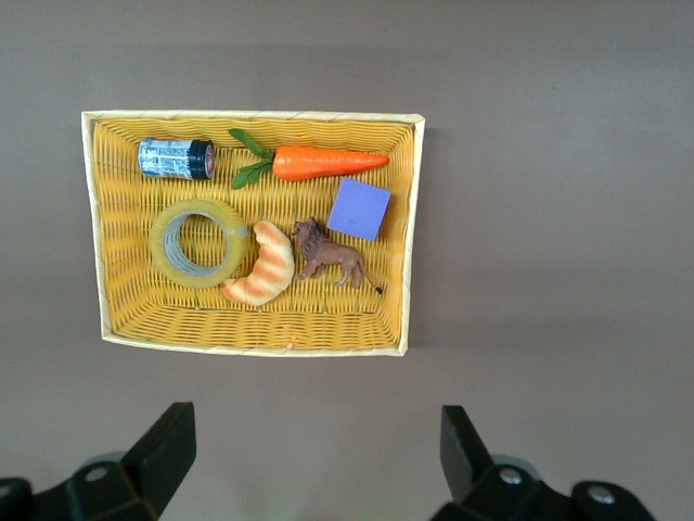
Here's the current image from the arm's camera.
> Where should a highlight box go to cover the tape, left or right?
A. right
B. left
B. left
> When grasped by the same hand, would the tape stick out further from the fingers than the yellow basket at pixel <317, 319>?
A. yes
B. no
B. no
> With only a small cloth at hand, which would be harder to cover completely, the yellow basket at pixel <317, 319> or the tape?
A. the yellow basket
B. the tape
A. the yellow basket
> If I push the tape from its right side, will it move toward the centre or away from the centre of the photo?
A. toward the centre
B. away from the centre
B. away from the centre
